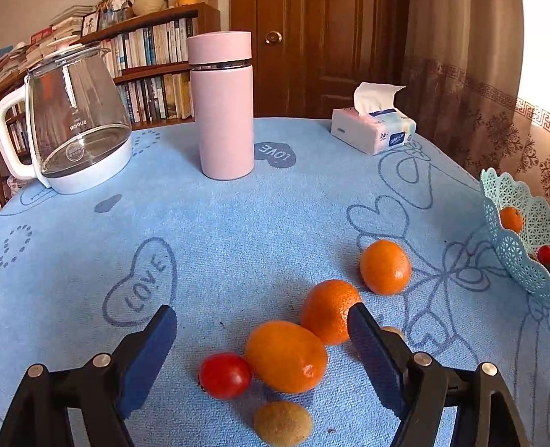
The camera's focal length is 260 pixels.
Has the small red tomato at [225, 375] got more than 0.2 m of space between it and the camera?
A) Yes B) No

B

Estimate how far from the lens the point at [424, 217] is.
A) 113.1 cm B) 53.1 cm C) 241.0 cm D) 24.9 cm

D

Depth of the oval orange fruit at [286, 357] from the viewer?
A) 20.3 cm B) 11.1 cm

B

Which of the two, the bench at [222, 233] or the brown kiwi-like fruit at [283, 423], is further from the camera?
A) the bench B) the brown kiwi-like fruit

A

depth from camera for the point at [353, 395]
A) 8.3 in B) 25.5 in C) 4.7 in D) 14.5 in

C

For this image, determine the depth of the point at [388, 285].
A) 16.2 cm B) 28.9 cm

A

